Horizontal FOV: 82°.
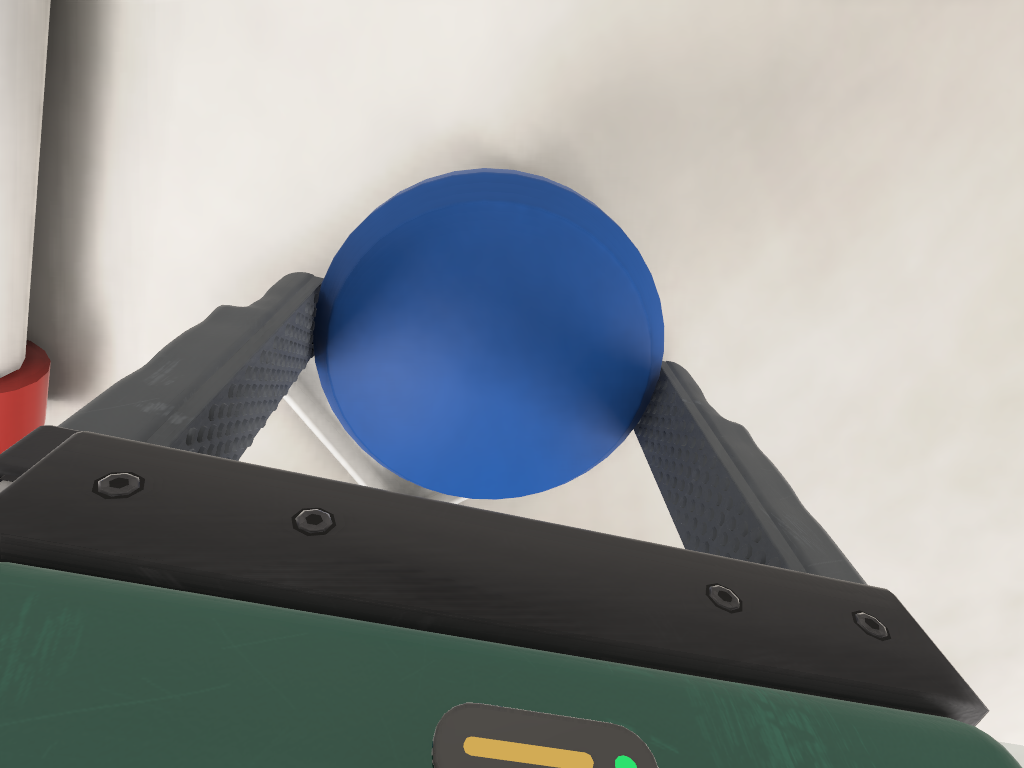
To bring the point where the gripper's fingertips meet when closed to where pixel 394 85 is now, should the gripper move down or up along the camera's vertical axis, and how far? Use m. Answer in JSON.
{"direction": "up", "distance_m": 0.122}

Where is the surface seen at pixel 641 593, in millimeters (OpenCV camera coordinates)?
(15, 25, 70)

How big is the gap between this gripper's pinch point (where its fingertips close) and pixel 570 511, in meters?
0.202

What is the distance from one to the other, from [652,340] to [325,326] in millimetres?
91

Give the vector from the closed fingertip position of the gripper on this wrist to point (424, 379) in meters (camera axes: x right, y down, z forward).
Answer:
(-0.017, 0.008, -0.023)

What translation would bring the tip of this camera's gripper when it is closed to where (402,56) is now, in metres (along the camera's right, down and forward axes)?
(-0.040, -0.132, 0.069)

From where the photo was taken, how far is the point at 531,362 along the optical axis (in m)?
0.161

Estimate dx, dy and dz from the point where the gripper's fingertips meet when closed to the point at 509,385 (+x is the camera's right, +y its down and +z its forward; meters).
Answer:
(0.007, 0.010, -0.021)

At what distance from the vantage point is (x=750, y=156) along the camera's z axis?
0.276 meters

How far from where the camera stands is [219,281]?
0.294 m

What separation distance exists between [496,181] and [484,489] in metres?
0.092

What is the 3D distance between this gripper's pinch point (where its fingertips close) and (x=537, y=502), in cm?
19.3

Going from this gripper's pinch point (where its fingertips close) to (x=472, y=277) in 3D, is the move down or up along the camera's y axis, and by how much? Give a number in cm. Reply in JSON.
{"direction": "up", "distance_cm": 1.8}

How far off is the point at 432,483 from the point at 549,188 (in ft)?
0.308

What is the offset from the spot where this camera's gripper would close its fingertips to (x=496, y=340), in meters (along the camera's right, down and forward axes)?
(0.003, -0.002, -0.027)

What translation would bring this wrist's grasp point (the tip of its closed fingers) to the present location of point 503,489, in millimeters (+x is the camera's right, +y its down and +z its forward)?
(5, 42, 0)

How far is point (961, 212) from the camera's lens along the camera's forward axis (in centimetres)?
29.0

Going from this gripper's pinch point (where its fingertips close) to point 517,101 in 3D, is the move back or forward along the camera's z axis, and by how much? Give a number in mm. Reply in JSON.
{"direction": "forward", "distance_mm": 77}

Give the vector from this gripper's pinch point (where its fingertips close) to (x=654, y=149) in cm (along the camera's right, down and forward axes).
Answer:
(7.4, -9.9, 8.8)

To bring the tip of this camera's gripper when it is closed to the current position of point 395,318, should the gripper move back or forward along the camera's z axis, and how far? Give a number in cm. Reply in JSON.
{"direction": "back", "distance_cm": 2.9}
